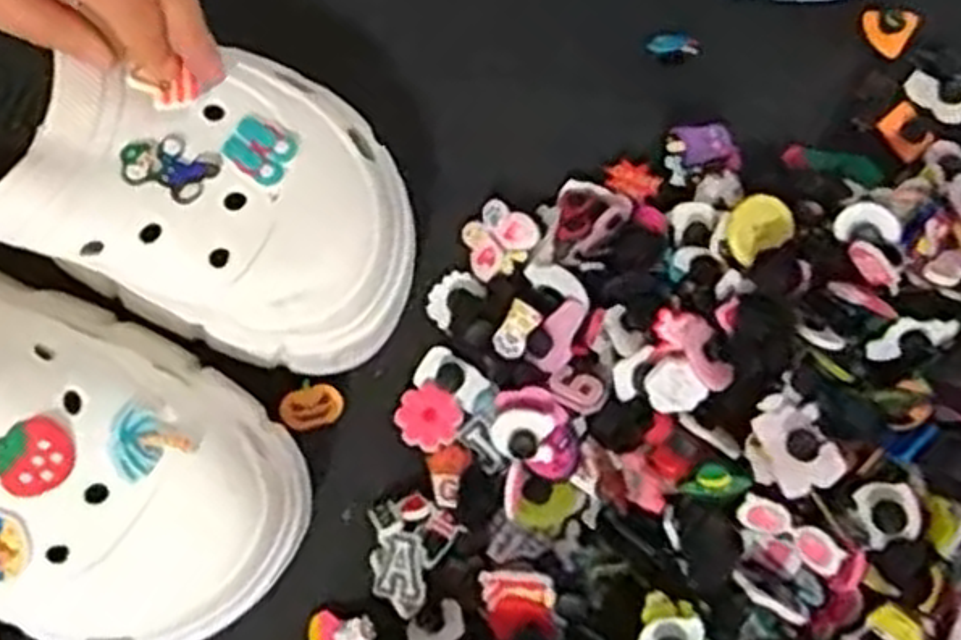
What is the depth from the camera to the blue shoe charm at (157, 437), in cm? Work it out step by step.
Edge pixels: (135, 400), (185, 453)
Actual size across the view ≈ 2.5 cm
Apparent size = √((185 - 135)² + (453 - 400)²) = 73 px
Focal length ≈ 1040 px
Distance = focal length · actual size / apparent size = 1040 · 2.5 / 73 = 35.6 cm
